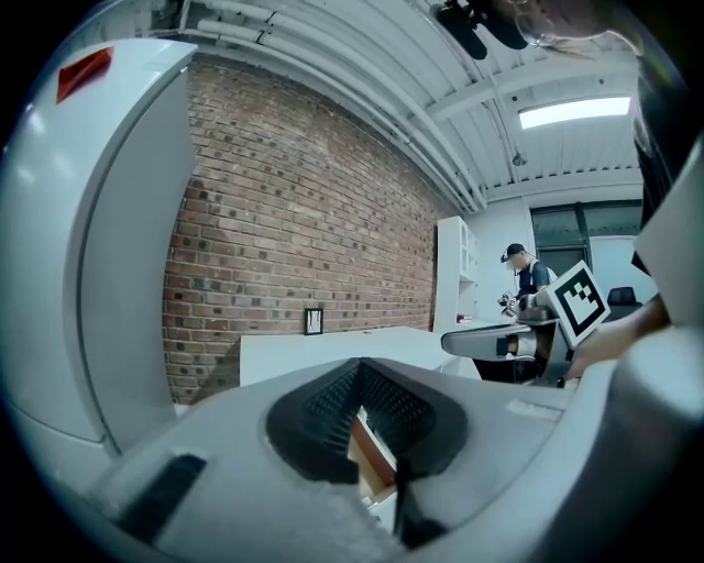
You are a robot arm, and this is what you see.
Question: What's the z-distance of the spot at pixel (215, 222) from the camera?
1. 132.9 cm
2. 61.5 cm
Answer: 2.

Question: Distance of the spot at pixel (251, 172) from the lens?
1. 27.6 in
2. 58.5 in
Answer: 1.

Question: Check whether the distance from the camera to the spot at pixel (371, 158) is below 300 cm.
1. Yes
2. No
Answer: 1.

